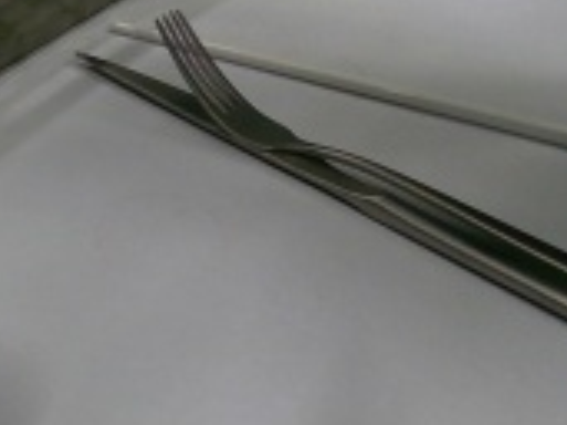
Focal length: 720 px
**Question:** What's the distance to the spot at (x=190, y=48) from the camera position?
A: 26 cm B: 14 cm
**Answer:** A

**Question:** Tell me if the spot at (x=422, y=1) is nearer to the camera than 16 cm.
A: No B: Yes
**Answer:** A

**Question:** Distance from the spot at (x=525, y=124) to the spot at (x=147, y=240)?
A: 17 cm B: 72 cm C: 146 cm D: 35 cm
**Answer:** A

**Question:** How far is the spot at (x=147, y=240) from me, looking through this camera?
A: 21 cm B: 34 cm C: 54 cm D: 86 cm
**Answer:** A

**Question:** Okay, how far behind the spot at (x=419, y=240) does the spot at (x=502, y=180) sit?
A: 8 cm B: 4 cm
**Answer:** B

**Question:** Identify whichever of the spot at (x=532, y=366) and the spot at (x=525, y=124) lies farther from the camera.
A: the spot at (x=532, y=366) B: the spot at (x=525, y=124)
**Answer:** B

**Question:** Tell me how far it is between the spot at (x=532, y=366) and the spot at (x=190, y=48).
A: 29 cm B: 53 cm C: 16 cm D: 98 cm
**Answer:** C

